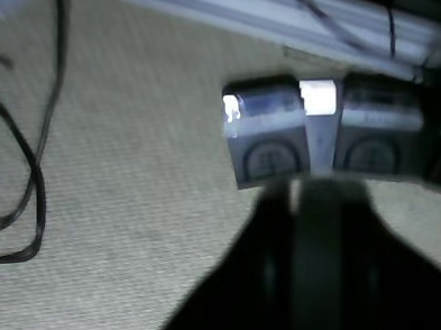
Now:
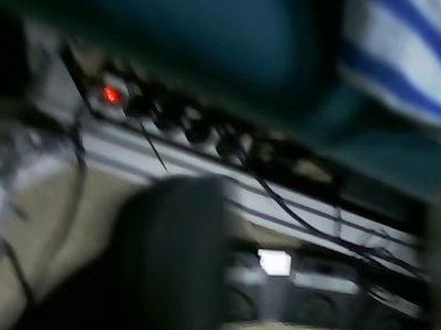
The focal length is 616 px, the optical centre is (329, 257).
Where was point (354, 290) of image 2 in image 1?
[418, 126]
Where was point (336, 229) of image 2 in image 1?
[390, 43]
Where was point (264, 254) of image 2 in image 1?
[305, 86]
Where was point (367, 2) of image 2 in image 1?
out of view
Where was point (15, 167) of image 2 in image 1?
out of view
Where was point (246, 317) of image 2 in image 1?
[290, 168]
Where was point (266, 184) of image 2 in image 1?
out of view
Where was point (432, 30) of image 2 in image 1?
out of view
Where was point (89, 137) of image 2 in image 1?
out of view
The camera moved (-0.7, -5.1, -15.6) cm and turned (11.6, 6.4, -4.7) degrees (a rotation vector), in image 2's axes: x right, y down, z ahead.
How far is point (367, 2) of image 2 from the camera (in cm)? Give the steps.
Match in image 1: out of view, so can't triangulate
Estimated depth ≈ 14.2 cm
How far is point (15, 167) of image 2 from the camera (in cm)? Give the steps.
Match in image 1: out of view, so can't triangulate
Estimated depth ≈ 75.9 cm
